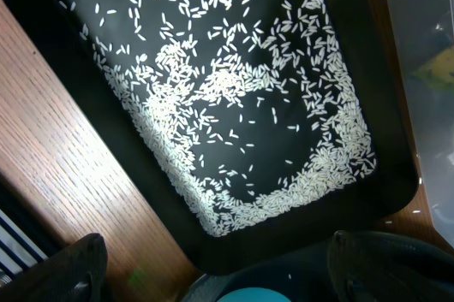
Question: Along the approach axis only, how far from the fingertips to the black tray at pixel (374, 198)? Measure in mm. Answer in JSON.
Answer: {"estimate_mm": 116}

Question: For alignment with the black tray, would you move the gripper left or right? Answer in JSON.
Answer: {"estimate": "right"}

